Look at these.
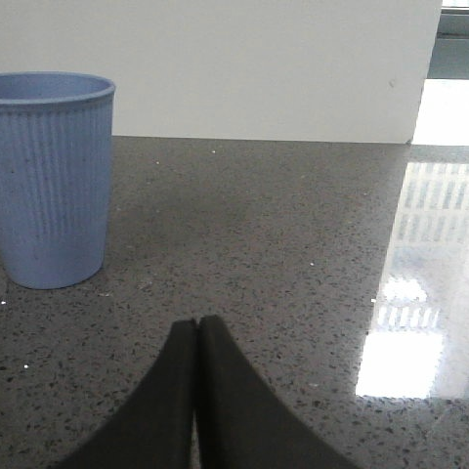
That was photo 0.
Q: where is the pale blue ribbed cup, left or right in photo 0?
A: Left.
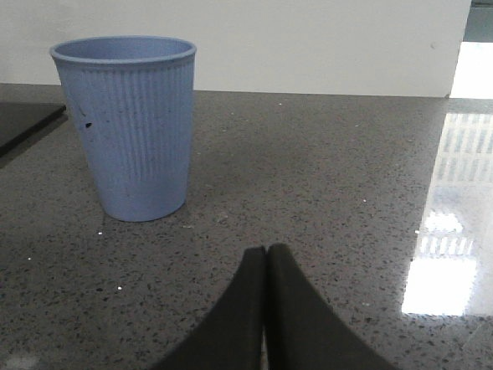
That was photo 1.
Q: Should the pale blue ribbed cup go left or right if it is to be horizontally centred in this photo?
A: Right.
